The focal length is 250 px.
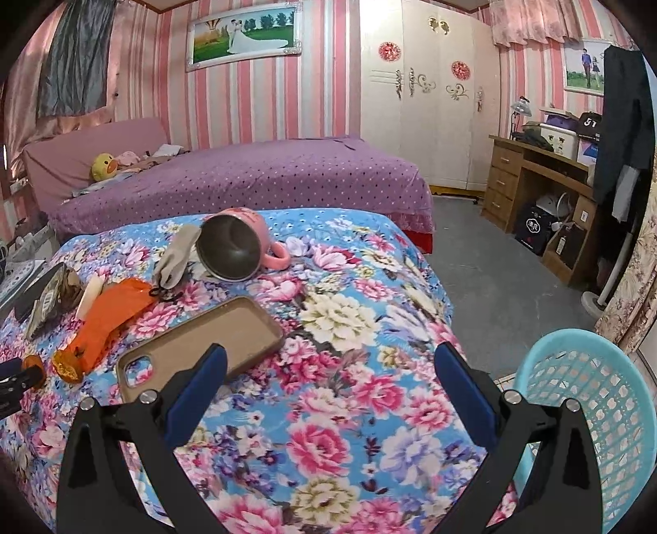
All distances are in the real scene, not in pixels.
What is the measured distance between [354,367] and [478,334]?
2.848ft

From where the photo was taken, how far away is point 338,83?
2214mm

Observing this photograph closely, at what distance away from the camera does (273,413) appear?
0.473 feet

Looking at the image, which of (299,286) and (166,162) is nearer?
(299,286)

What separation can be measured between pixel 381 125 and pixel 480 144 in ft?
3.684

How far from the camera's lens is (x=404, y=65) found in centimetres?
166.0

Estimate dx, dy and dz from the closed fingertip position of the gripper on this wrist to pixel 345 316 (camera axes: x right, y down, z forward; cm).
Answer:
(1.3, 0.3, 8.4)

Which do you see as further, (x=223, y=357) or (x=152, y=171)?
(x=152, y=171)

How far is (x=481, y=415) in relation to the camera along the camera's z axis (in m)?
0.062

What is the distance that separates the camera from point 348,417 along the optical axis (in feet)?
0.460

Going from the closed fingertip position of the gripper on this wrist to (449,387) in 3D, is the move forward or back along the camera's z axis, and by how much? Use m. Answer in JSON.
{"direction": "back", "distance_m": 0.039}

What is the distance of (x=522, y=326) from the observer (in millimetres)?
829

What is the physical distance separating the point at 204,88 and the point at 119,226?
2.225 meters

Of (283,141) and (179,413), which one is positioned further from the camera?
(283,141)

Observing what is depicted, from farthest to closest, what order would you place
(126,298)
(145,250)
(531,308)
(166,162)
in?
(166,162) > (531,308) > (145,250) > (126,298)

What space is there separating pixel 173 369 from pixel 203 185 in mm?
889

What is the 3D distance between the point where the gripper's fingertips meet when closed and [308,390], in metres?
0.058

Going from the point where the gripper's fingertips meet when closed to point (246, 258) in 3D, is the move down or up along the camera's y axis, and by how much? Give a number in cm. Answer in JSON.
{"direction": "up", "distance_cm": 5.0}

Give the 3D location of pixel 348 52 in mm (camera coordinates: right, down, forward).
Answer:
(210, -2372, 2003)

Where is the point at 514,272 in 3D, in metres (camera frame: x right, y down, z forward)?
(1.062, 0.018, 1.171)

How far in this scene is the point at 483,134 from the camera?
2.008 meters

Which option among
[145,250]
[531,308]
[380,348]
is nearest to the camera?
[380,348]

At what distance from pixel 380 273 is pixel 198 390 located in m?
0.221

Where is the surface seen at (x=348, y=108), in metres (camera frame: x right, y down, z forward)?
(0.216, -1.780, 2.386)

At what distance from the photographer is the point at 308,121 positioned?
2.441 meters

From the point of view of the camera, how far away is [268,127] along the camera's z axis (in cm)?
243.3

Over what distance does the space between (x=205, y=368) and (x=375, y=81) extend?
2415 millimetres
